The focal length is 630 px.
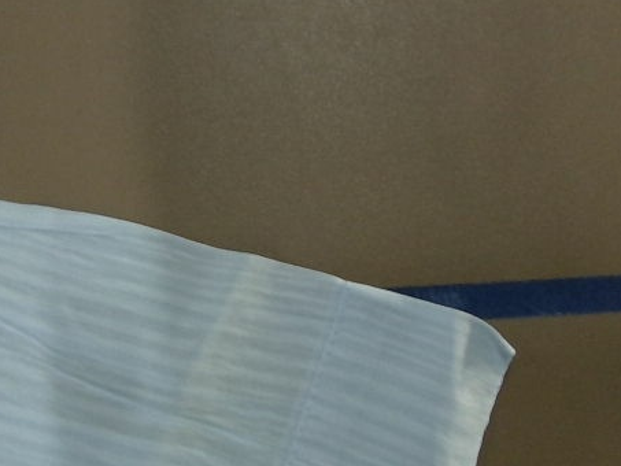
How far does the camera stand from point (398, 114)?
0.187 meters

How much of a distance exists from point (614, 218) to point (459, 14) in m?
0.074

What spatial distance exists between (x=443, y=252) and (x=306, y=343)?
0.046 metres

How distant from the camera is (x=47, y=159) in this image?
0.616 ft

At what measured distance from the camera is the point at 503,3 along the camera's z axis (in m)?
0.191

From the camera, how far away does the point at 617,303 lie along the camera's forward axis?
175 mm

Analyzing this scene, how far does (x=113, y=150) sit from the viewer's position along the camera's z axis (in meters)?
0.188

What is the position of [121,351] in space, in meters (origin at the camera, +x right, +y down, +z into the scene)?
(-0.054, 0.034, 0.177)

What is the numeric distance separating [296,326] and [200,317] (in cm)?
2.7

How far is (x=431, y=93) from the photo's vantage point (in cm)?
18.7

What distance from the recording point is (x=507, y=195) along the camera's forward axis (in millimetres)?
182

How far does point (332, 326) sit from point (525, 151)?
0.245 feet

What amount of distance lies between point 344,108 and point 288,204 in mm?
33

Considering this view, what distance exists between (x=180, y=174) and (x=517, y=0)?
11.1 cm

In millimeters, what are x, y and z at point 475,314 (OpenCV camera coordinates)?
(46, 23, 176)

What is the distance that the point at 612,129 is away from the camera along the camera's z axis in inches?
7.24

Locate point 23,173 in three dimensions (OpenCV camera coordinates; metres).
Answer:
(-0.085, -0.018, 0.187)

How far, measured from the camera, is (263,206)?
0.184m
